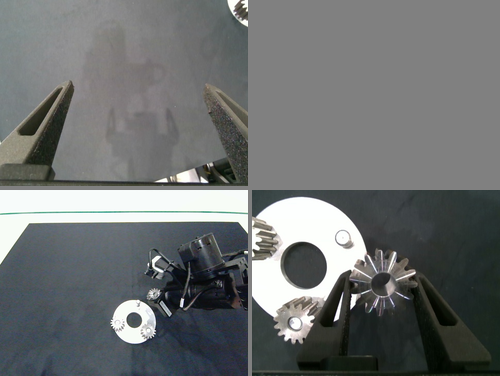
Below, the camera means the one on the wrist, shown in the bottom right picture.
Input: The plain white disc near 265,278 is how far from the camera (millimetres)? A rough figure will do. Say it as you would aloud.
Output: one hundred seventy-four millimetres
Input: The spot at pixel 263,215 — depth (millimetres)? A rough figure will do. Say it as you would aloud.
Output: one hundred sixty-six millimetres
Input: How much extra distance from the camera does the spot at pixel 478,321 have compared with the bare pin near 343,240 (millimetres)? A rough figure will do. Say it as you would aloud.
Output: forty-five millimetres
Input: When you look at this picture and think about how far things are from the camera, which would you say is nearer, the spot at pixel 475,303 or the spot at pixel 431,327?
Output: the spot at pixel 431,327
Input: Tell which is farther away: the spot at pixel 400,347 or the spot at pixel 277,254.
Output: the spot at pixel 400,347
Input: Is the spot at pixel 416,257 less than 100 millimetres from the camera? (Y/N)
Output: N
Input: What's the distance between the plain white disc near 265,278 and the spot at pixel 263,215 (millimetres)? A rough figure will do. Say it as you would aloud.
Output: sixty-six millimetres
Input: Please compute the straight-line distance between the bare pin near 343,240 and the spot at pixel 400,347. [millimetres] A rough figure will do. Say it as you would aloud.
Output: one hundred thirty-seven millimetres
